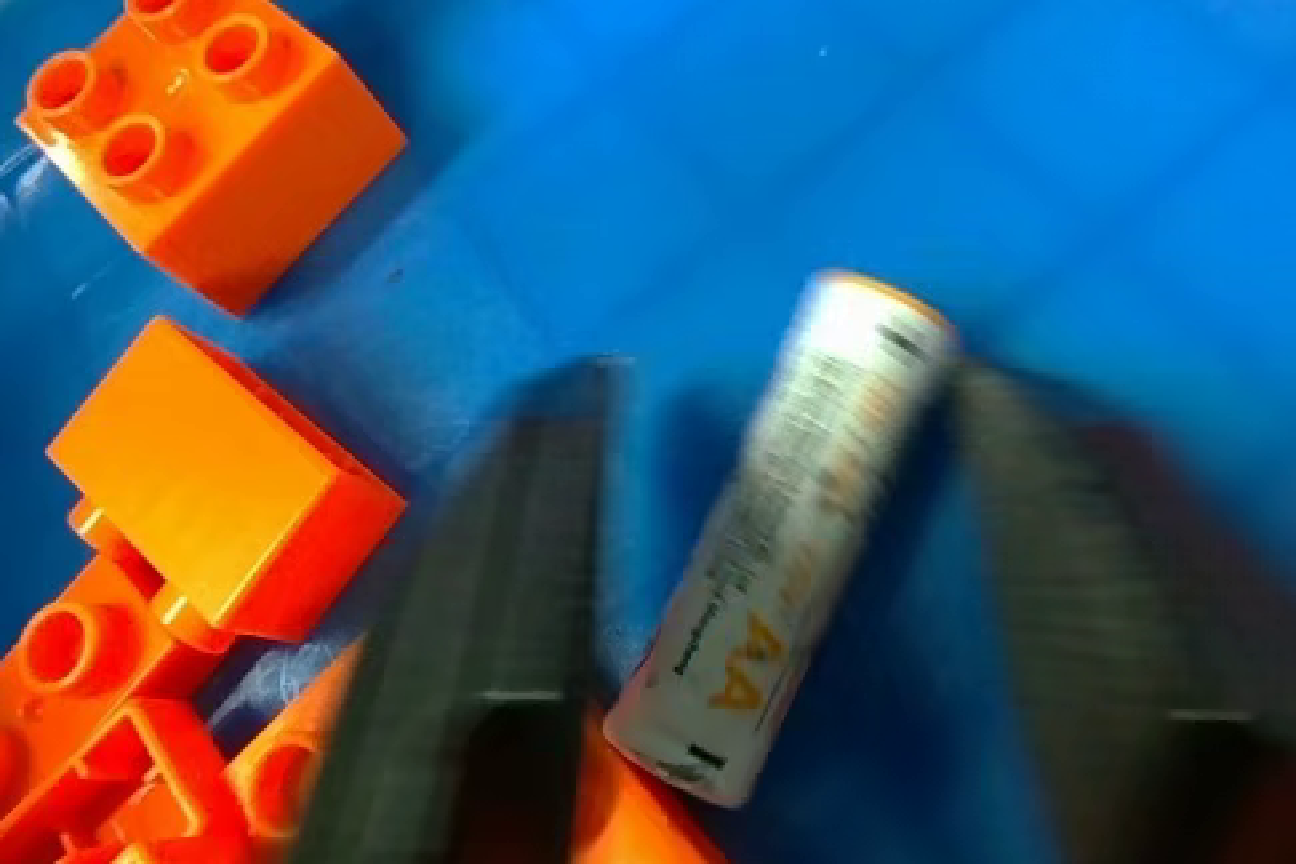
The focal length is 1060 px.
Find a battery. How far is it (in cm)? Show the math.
Position in the image: (868, 353)
Edges: (668, 779), (896, 291)
Apparent size = √((896 − 668)² + (779 − 291)²) = 539 px
Actual size ≈ 5.0 cm
Distance from the camera = focal length × actual size ÷ apparent size = 1060 × 5.0 ÷ 539 = 9.8 cm
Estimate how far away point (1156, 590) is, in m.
0.065
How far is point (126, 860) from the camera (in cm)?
8.6
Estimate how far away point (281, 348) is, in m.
0.127
